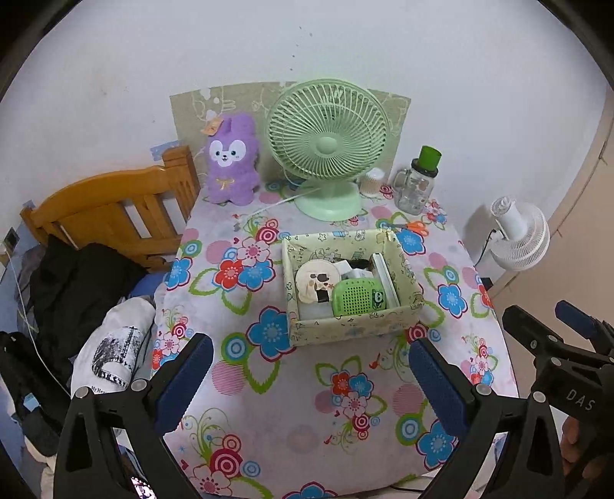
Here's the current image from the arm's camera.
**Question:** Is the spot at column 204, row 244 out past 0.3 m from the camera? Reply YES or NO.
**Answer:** YES

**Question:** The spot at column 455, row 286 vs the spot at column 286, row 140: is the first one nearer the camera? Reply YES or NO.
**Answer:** NO

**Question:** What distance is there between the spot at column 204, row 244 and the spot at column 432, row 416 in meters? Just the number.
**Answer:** 0.559

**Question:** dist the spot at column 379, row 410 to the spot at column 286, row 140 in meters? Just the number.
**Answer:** 0.464

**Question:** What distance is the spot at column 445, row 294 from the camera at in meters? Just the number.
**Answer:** 0.440

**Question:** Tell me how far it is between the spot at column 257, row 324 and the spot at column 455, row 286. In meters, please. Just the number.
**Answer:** 0.423

